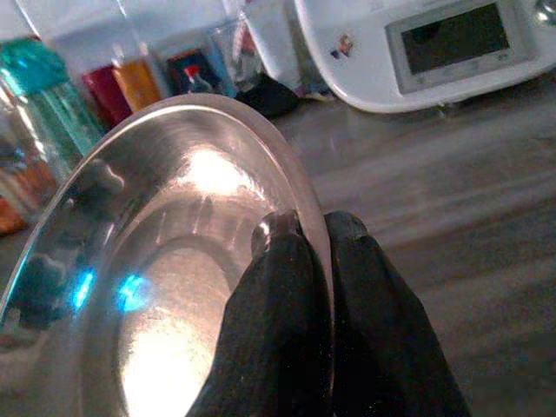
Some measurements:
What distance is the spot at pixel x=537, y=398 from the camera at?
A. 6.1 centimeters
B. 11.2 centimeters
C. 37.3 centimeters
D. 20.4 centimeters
B

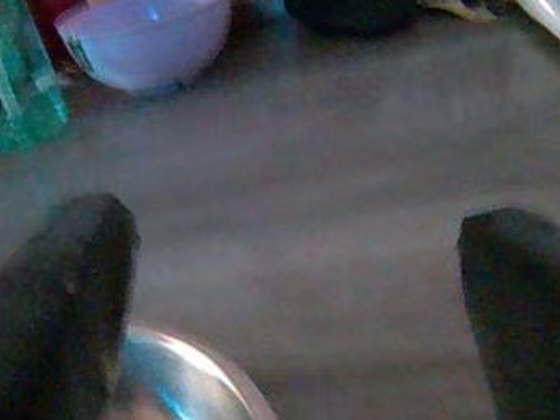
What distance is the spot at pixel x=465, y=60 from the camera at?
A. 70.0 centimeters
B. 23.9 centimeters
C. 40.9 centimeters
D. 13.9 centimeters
C

